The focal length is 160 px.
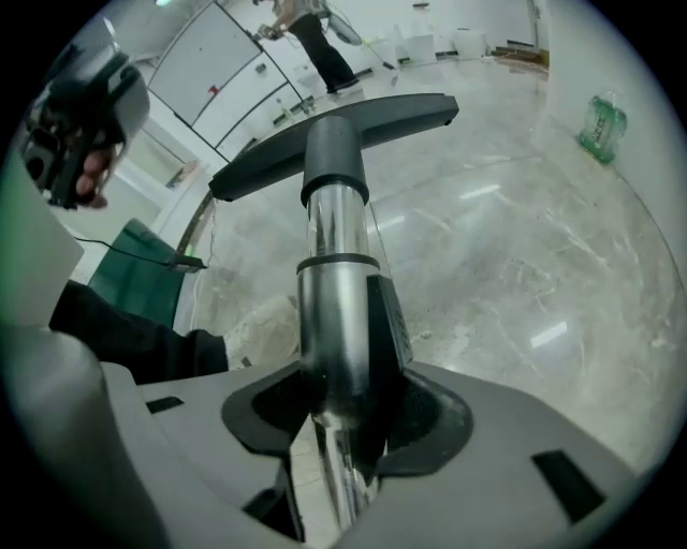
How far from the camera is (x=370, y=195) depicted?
295 millimetres

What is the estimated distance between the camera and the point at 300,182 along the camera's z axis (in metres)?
0.457

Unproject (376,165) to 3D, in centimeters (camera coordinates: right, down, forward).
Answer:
(6.8, -25.2, 32.7)

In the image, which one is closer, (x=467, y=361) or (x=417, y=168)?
(x=467, y=361)

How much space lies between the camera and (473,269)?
17.1 cm

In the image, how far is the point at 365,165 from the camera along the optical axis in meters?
0.344

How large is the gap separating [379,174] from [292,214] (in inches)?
9.26

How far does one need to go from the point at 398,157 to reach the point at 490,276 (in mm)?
309

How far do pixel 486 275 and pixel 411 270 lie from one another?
0.096 meters

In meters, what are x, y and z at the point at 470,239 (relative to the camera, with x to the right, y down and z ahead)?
(0.166, -0.048, 0.185)

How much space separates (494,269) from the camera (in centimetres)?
15.9

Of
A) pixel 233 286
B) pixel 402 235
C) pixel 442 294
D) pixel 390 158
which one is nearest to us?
pixel 442 294

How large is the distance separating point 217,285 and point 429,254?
0.622 metres

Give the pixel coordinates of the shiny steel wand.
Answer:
(335, 323)

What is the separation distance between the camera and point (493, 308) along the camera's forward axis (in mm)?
147

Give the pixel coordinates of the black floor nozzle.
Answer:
(370, 117)

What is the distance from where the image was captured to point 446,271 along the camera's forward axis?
18.8 centimetres

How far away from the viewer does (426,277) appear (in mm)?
197

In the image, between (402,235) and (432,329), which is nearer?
(432,329)
